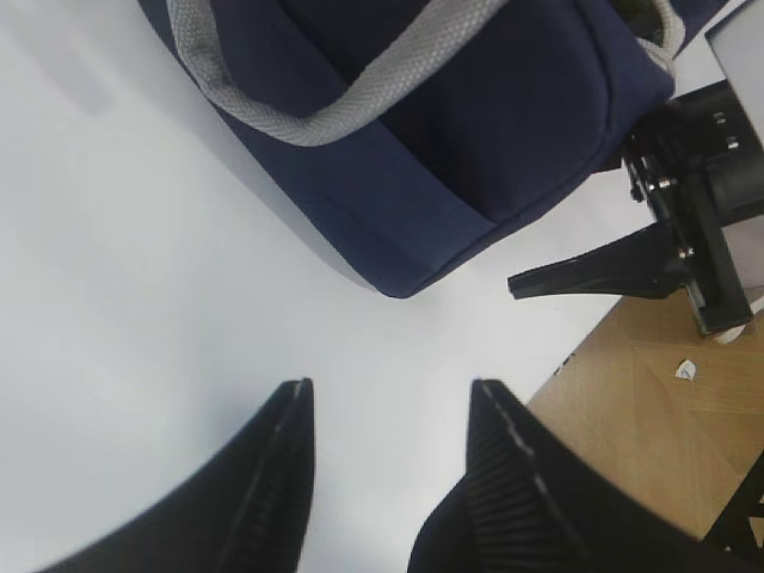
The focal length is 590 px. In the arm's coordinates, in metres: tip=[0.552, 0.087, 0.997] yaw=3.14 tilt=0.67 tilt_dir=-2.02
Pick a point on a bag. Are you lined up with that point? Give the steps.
Bag: pixel (481, 108)
Spot straight below the gripper: (260, 415)
Offset right in the image: about 0.051 m
Offset up in the image: about 0.109 m
Image right, in the arm's axes = (cos(yaw), sin(yaw)) = (cos(3.14), sin(3.14)) = (-1.000, 0.002)
Image up, in the arm's axes = (-sin(yaw), cos(yaw)) = (-0.002, -1.000)
Move = offset right * image right + offset up * image up = 0.051 * (-1.000, 0.002) + 0.109 * (-0.002, -1.000) = (-0.051, -0.109) m
New position = tip + move = (0.552, 0.087) + (-0.051, -0.109) = (0.501, -0.022) m
Distance to move = sqrt((-0.051)^2 + (-0.109)^2) = 0.120 m
Lined up (within 0.02 m)? 0.120 >= 0.02, so no
